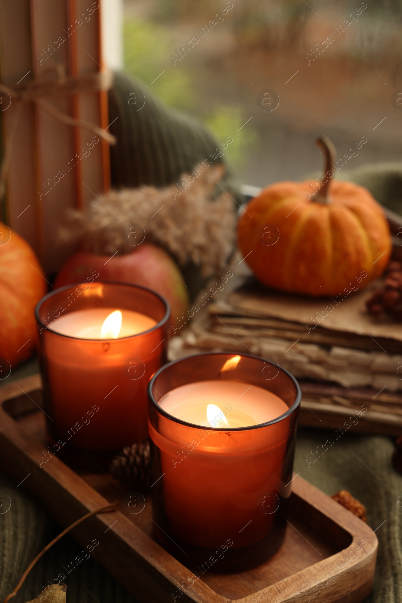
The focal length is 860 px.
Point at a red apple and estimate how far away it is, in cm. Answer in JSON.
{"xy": [134, 272], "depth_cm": 57.3}
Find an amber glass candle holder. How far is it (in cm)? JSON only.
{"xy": [222, 468], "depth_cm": 37.3}
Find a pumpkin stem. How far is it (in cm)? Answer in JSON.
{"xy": [327, 170], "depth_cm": 55.4}
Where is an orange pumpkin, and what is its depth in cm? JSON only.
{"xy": [314, 234], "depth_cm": 54.8}
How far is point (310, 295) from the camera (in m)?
0.567
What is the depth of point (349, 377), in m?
0.506
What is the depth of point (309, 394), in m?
0.500
